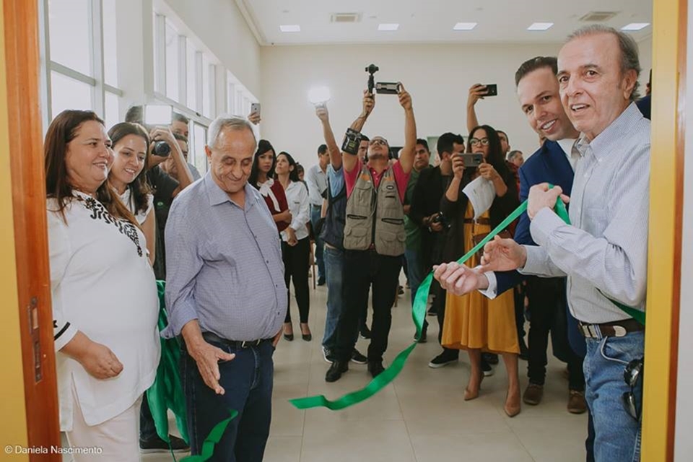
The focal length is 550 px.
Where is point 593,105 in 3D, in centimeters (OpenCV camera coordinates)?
(63, -32, 140)

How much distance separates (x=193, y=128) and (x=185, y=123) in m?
4.33

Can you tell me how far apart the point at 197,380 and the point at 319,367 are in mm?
2406

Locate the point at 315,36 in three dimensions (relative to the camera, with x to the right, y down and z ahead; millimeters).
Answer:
(-728, -4512, 12703)

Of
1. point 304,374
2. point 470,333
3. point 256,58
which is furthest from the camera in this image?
point 256,58

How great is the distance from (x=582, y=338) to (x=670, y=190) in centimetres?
79

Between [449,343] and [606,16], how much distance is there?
1024cm

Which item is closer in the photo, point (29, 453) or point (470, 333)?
point (29, 453)

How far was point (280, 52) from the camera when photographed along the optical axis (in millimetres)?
13453

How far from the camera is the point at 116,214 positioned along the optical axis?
183 centimetres

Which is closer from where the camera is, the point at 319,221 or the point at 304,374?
the point at 304,374

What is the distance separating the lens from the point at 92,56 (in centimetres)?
496

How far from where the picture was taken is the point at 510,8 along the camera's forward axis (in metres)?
10.8

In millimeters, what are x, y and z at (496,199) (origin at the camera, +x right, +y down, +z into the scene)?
(973, -204, 3559)

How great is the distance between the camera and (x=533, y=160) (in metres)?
2.19

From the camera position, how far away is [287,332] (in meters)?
4.96

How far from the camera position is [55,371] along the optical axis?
3.83 feet

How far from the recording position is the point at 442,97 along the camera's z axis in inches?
528

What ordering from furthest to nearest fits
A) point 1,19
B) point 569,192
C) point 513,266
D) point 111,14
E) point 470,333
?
point 111,14
point 470,333
point 569,192
point 513,266
point 1,19

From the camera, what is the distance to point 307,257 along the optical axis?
491 centimetres

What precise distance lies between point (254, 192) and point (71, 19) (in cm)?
337

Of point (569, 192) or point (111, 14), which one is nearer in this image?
point (569, 192)

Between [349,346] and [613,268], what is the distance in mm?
2937
